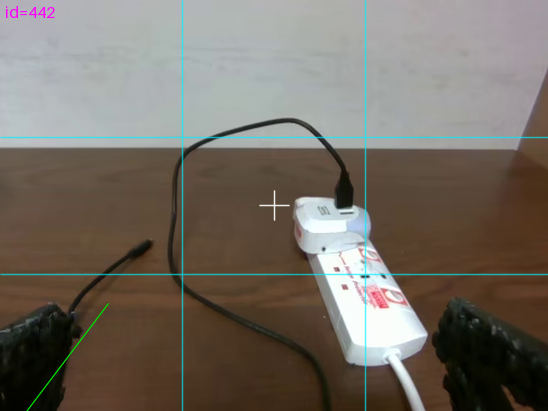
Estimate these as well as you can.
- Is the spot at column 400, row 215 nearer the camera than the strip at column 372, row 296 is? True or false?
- false
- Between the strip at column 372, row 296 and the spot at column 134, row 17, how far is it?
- 18.2 in
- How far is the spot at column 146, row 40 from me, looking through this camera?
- 19.8 in
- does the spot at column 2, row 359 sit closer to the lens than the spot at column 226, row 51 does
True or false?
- true
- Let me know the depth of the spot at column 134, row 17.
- 19.2 in
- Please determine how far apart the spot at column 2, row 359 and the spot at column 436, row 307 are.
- 13.2 in
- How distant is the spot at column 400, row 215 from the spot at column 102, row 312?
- 13.6 in
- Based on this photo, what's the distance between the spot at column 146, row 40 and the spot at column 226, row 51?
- 4.4 in
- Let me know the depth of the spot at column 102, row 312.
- 12.0 in
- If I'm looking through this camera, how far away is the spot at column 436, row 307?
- 13.1 in
